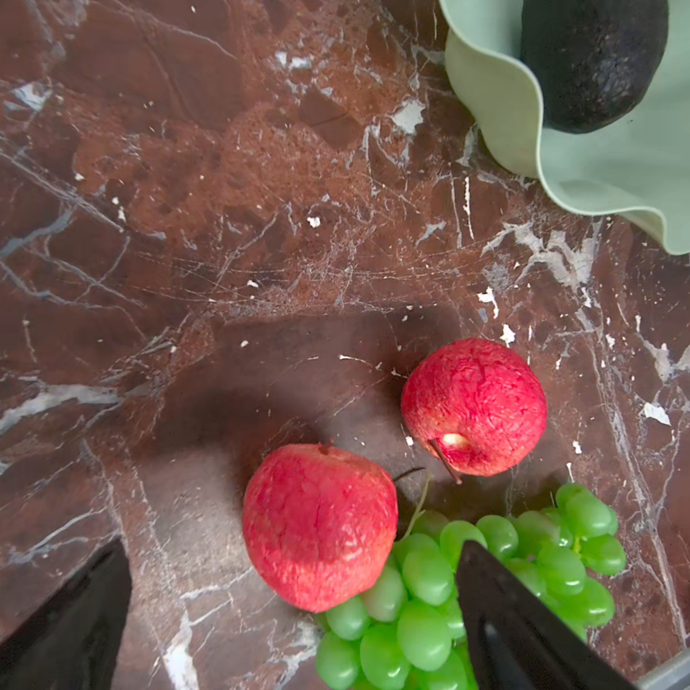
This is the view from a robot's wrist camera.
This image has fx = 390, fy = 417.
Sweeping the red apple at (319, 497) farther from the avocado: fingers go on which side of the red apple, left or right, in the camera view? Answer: right
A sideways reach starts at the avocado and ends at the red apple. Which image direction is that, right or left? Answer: left
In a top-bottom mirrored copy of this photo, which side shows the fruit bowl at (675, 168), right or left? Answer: right
